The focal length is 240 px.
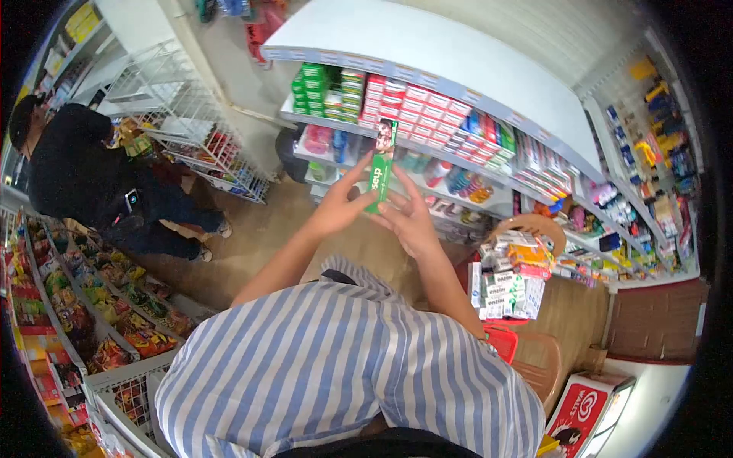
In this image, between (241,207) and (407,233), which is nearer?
(407,233)

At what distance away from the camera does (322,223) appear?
0.359 metres

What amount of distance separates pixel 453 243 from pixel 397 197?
3.547 ft

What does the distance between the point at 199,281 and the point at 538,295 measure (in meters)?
1.898

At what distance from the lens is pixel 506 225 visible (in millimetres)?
729

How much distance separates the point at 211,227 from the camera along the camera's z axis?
1286mm

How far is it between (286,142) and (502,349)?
1625mm

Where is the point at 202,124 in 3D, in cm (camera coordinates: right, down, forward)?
(-56.4, -37.8, 66.7)

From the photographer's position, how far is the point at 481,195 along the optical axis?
2.427 feet

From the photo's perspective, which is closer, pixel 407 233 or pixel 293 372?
pixel 293 372

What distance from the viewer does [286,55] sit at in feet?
1.150

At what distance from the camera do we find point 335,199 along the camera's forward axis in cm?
37.0

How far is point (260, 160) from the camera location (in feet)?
3.934

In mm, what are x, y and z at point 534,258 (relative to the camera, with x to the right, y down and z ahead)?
(627, 109, 651)

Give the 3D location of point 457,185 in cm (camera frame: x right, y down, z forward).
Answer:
(34.1, -14.2, 73.7)

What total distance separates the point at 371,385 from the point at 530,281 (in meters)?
0.859

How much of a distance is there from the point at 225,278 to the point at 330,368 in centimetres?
149.8

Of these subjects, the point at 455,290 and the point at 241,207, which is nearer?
the point at 455,290

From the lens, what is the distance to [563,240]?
670mm

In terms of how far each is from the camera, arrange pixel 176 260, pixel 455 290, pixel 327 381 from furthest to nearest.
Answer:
pixel 176 260, pixel 455 290, pixel 327 381

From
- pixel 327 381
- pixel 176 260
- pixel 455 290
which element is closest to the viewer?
pixel 327 381

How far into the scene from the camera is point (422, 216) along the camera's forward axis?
0.384 metres

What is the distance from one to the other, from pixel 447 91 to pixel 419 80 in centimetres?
5.9
